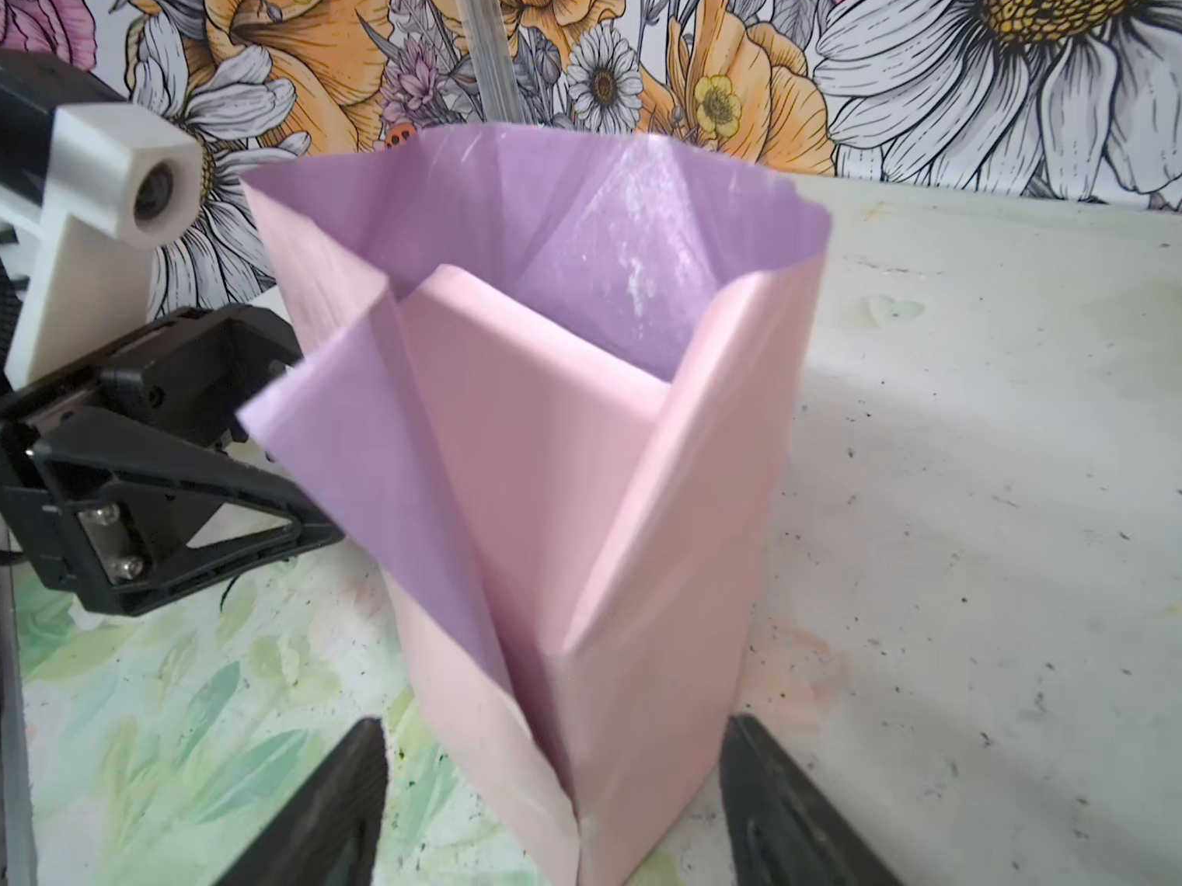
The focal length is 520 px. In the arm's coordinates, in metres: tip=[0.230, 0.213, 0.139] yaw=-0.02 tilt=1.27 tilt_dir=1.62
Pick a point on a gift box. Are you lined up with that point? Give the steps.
Gift box: at (648, 259)
Spot straight below the gripper: (626, 866)
Gap right in the picture ≈ 0.036 m
Gap up in the picture ≈ 0.106 m
Picture right, in the arm's axes = (cos(yaw), sin(yaw)) = (cos(-0.02), sin(-0.02)) = (1.000, -0.020)
Picture up, in the arm's axes = (-sin(yaw), cos(yaw)) = (0.020, 1.000)
Move = gap right × picture right + gap up × picture up = 0.036 × (1.000, -0.020) + 0.106 × (0.020, 1.000) = (0.038, 0.105) m
Target = tip + move = (0.230, 0.213) + (0.038, 0.105) = (0.268, 0.318) m
Length of the move = √(0.038² + 0.105²) = 0.112 m
Lined up (within 0.02 m)? 0.112 ≥ 0.02, so no
